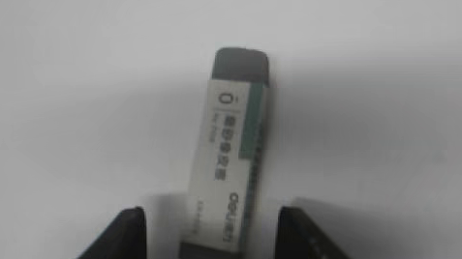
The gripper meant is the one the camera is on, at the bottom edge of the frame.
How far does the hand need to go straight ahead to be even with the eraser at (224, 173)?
Approximately 1.0 cm.
